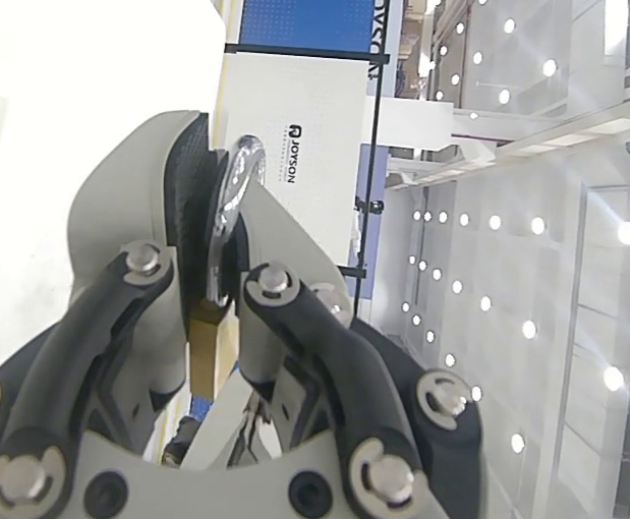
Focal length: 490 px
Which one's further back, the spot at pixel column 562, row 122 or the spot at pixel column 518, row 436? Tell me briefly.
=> The more distant is the spot at pixel column 518, row 436.
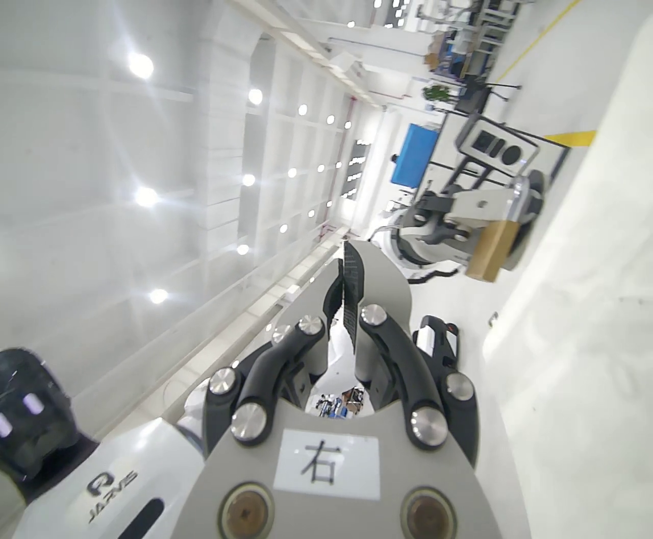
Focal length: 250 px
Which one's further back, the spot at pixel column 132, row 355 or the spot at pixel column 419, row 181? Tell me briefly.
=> The more distant is the spot at pixel column 132, row 355.
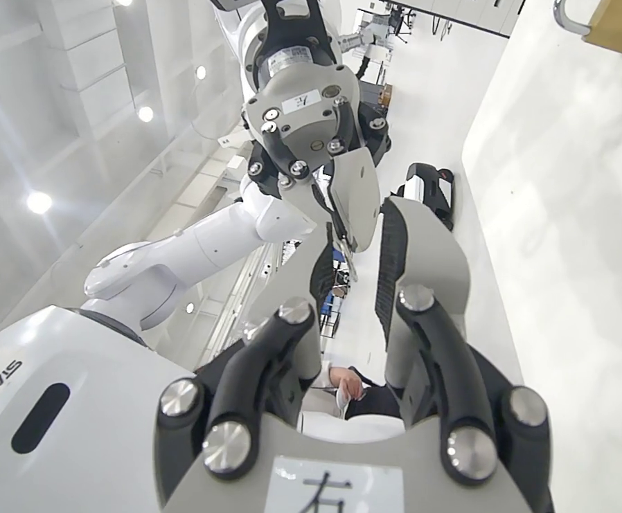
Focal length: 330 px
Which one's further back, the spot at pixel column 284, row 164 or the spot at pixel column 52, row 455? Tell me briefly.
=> The more distant is the spot at pixel column 52, row 455.
